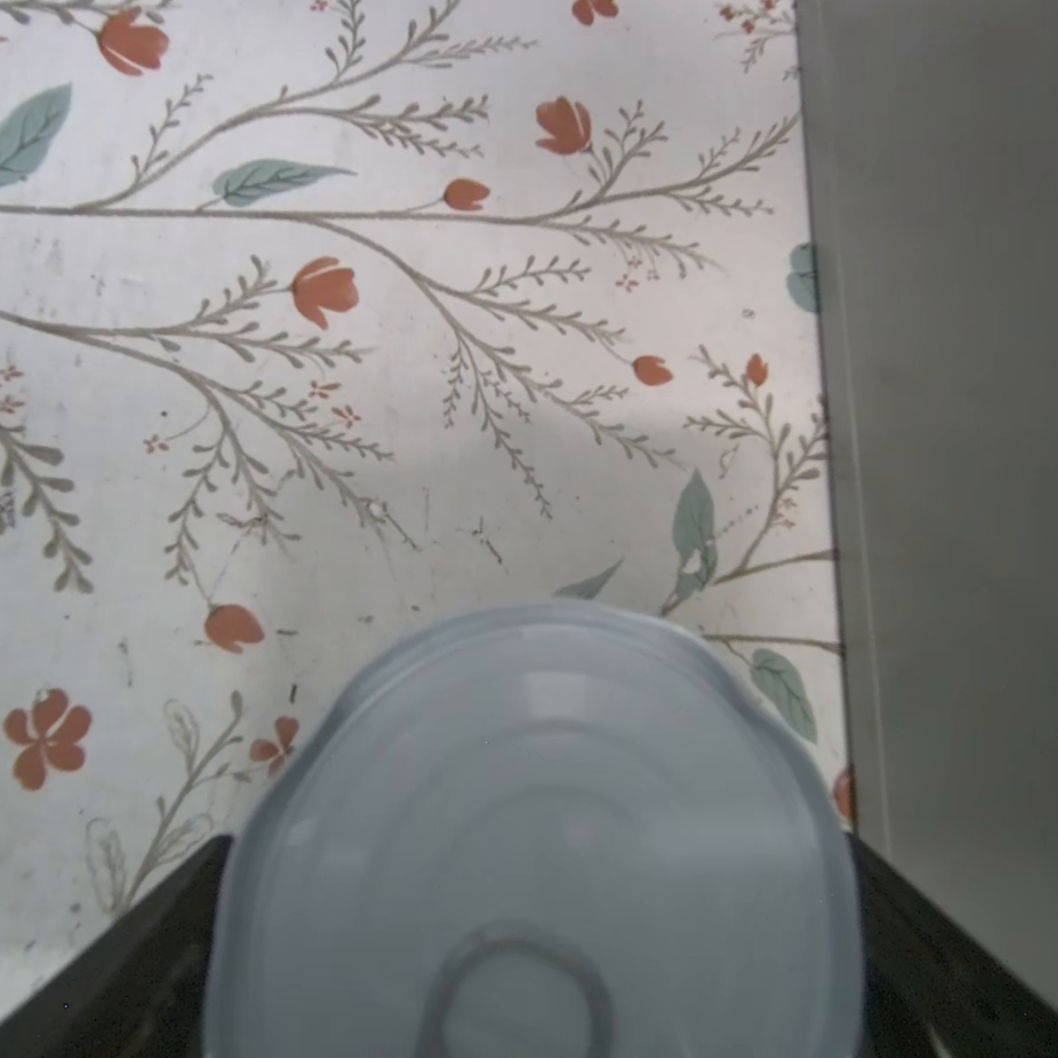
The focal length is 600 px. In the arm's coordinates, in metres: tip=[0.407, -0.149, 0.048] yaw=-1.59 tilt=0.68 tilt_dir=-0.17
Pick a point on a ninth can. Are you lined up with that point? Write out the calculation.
Ninth can: at (533, 825)
Spot straight below the gripper: (524, 873)
Error right in the picture ≈ -0.002 m
Error up in the picture ≈ 0.012 m
Picture right, in the arm's axes = (cos(yaw), sin(yaw)) = (cos(-1.59), sin(-1.59)) = (-0.019, -1.000)
Picture up, in the arm's axes = (-sin(yaw), cos(yaw)) = (1.000, -0.019)
Move = error right × picture right + error up × picture up = -0.002 × (-0.019, -1.000) + 0.012 × (1.000, -0.019) = (0.012, 0.002) m
Target = tip + move = (0.407, -0.149) + (0.012, 0.002) = (0.419, -0.147) m
Distance to move = √(0.012² + 0.002²) = 0.012 m
Lined up (within 0.02 m)? 0.012 < 0.02, so yes
